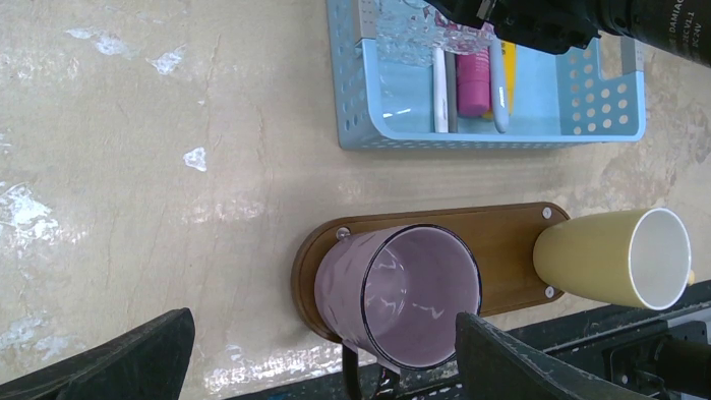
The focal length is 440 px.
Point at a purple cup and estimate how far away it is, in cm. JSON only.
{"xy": [411, 295], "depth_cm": 34.1}
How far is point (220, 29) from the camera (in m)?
0.324
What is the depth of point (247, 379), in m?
0.336
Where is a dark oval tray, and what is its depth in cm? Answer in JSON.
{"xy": [508, 254], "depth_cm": 41.2}
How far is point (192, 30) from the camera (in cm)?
31.6
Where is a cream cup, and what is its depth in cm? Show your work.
Position in the image: (619, 256)
Opposite edges: (612, 212), (612, 303)
Size in the image = 303 − 212 = 91 px
Actual size ≈ 7.4 cm
Distance = focal length × actual size / size in the image = 440 × 7.4 / 91 = 35.8 cm
